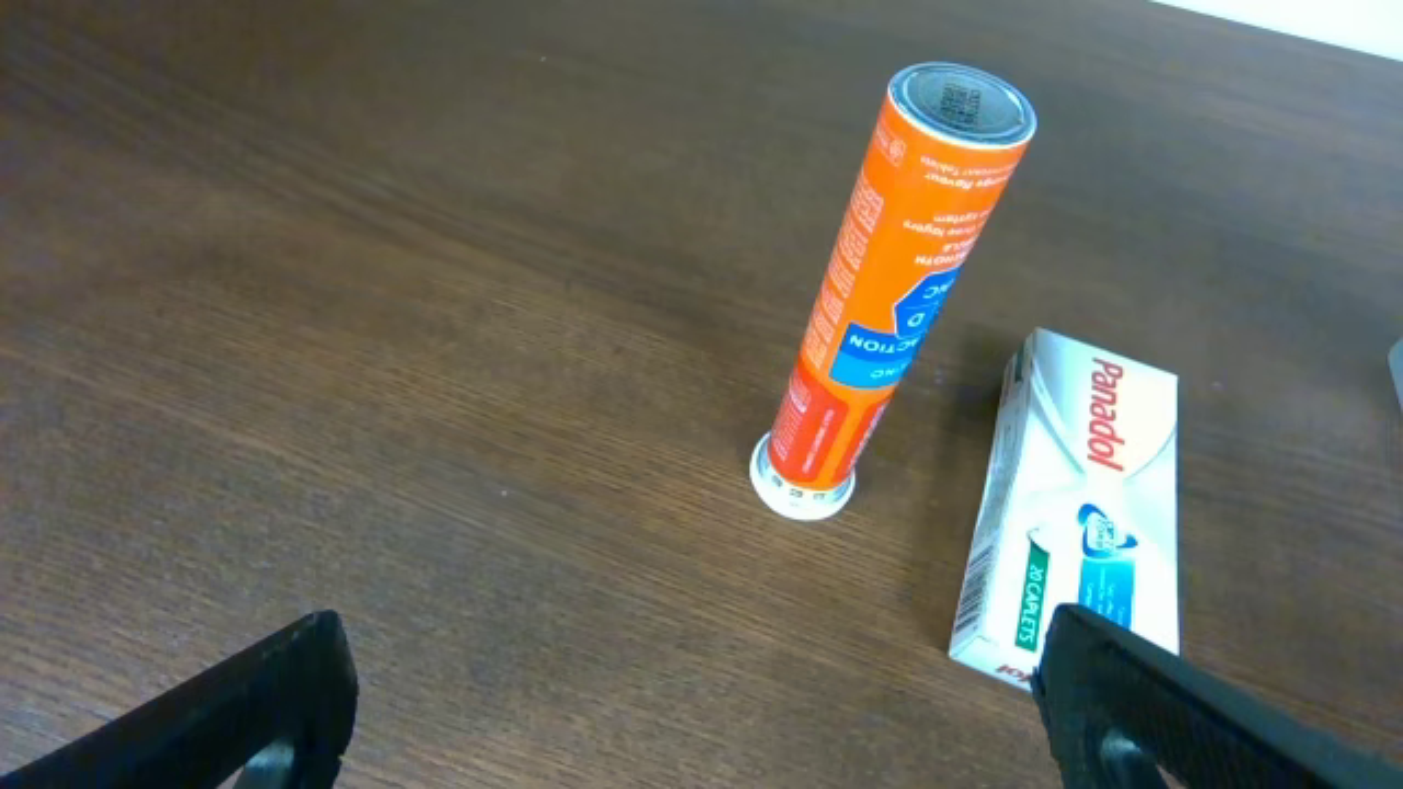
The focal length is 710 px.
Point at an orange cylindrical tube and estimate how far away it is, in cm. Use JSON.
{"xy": [956, 121], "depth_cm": 13.0}
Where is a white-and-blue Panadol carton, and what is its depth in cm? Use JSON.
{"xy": [1075, 533], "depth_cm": 20.6}
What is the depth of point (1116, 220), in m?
0.342
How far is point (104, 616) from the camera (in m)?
0.192
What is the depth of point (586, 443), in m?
0.239
